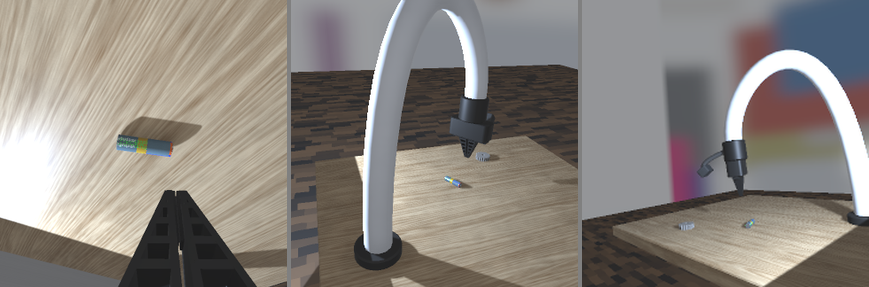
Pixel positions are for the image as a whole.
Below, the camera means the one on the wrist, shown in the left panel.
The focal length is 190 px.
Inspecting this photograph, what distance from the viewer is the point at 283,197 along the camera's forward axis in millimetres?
221

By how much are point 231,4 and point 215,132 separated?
96 millimetres

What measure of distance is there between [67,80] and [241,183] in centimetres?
20.2

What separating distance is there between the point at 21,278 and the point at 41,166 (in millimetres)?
421

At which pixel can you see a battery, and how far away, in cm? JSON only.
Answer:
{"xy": [144, 145], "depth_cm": 17.2}

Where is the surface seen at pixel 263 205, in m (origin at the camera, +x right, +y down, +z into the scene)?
(0.153, 0.079, 0.233)

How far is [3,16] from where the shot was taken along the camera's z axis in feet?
0.43

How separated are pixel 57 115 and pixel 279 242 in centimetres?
36.0

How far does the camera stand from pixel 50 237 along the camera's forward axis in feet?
1.02

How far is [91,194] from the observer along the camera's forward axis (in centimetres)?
24.0

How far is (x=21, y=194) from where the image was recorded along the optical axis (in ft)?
0.81

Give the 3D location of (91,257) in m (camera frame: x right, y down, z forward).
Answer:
(-0.090, 0.204, 0.353)

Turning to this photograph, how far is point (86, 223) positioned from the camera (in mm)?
281

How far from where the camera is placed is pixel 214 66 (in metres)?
0.14

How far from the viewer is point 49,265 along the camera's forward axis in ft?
1.69
